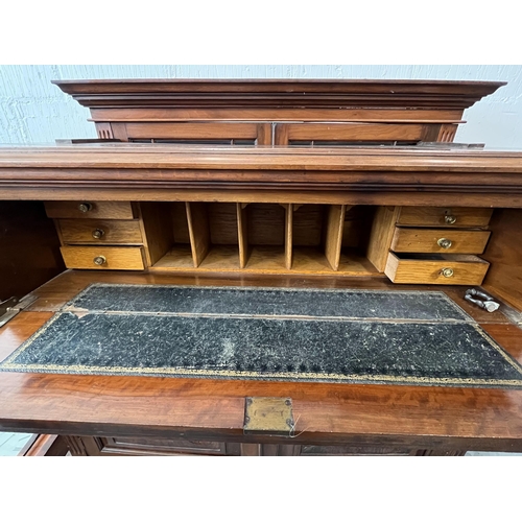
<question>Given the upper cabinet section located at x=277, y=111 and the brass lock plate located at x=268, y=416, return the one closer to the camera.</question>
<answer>Comparing how far the upper cabinet section located at x=277, y=111 and the brass lock plate located at x=268, y=416 are from the camera, the nearer is the brass lock plate.</answer>
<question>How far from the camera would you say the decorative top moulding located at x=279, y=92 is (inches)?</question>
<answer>Along the camera's viewing axis, the decorative top moulding located at x=279, y=92 is 34.1 in out.</answer>
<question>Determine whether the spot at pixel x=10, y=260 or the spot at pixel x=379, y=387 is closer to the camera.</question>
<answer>Comparing how far the spot at pixel x=10, y=260 and the spot at pixel x=379, y=387 are from the camera, the nearer is the spot at pixel x=379, y=387.</answer>
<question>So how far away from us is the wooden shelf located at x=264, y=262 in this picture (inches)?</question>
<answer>The camera is separated from the wooden shelf located at x=264, y=262 by 31.3 in.</answer>
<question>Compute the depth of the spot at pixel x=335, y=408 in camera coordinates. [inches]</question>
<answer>Relative to the camera, the spot at pixel x=335, y=408 sits at a depth of 18.5 in.</answer>
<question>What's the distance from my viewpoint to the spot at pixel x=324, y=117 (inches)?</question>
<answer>The distance from the camera to the spot at pixel x=324, y=117 is 35.7 in.</answer>
